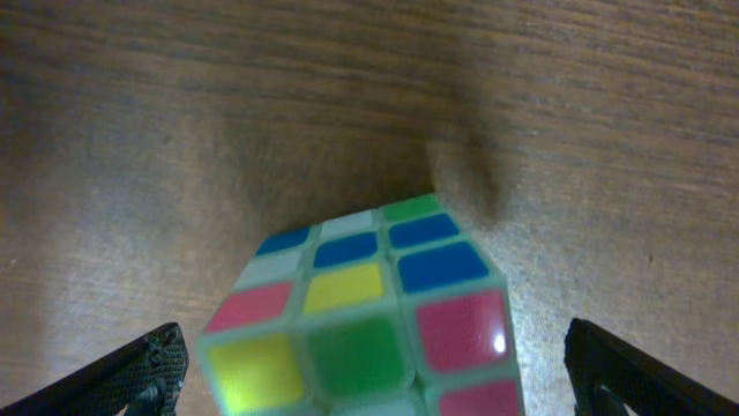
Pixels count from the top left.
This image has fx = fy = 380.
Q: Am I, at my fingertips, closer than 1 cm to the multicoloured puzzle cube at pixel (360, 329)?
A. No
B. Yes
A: A.
